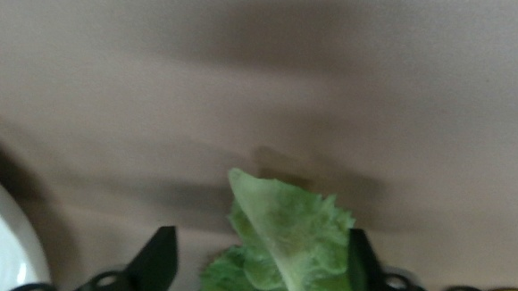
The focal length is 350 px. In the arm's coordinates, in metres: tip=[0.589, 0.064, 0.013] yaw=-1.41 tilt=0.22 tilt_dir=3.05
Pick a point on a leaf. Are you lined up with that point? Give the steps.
Leaf: pixel (281, 257)
Spot straight below the gripper: (265, 241)
Offset right in the picture ~ 0.008 m
Offset up in the picture ~ -0.006 m
Picture right, in the arm's axes = (cos(yaw), sin(yaw)) = (cos(-1.41), sin(-1.41)) = (0.160, -0.987)
Picture up, in the arm's axes = (-sin(yaw), cos(yaw)) = (0.987, 0.160)
Move = offset right * picture right + offset up * picture up = 0.008 * (0.160, -0.987) + (-0.006) * (0.987, 0.160) = (-0.005, -0.009) m
New position = tip + move = (0.589, 0.064) + (-0.005, -0.009) = (0.584, 0.055) m
Distance to move = sqrt((-0.005)**2 + (-0.009)**2) = 0.010 m
Lined up (within 0.02 m)? 0.010 < 0.02, so yes
